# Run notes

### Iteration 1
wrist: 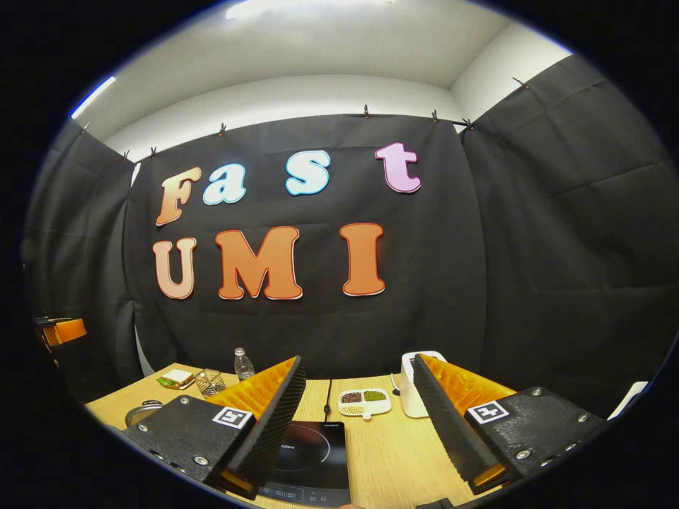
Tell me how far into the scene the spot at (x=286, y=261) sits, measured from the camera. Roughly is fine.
83 centimeters.
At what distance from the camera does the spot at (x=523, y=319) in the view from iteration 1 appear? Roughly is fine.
60 centimeters.

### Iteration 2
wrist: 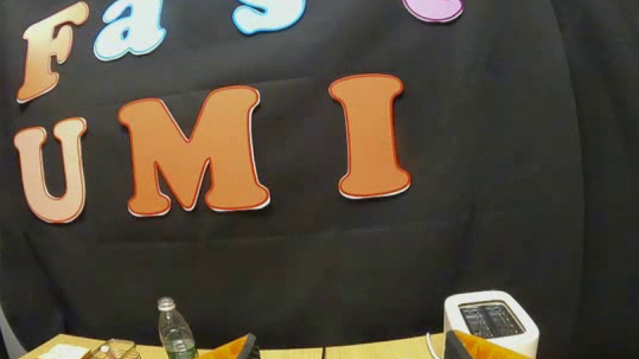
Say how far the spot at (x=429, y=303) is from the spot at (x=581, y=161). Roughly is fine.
55 centimeters.
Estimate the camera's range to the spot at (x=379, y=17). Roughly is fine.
81 centimeters.
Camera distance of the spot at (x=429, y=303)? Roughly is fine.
81 centimeters.

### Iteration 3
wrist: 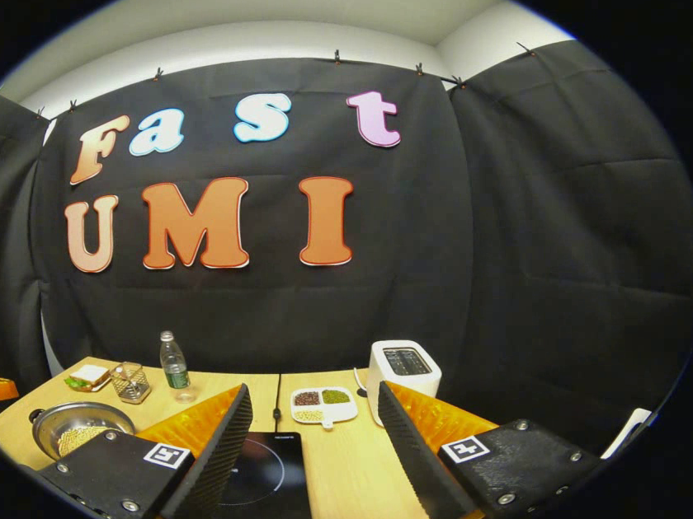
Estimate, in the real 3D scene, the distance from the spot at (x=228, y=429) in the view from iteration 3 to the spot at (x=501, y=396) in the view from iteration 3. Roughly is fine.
94 centimeters.
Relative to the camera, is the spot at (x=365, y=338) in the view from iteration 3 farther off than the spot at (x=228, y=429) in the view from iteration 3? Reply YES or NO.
YES.
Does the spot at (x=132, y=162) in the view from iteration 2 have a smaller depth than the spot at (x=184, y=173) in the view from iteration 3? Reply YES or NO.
NO.
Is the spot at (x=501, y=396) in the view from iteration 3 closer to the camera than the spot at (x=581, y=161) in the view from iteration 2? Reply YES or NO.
YES.
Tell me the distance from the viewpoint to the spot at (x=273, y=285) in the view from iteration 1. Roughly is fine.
82 centimeters.
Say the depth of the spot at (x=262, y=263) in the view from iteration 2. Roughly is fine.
83 centimeters.
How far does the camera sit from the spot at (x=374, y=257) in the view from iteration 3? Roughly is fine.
81 centimeters.
